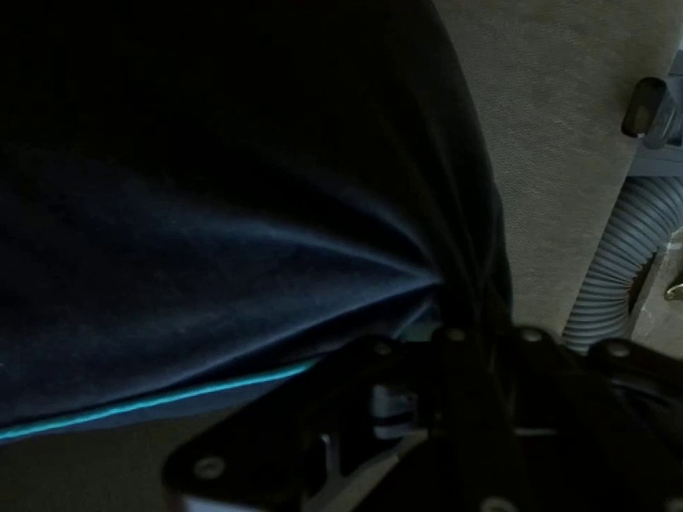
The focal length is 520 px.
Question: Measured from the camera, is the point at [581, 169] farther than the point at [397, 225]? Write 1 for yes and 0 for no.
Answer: 1

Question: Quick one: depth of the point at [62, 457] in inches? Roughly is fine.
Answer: 13

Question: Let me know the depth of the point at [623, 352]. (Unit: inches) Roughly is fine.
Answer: 5

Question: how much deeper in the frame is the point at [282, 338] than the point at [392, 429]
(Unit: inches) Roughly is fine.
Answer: 1

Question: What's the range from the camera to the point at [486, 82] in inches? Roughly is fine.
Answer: 19

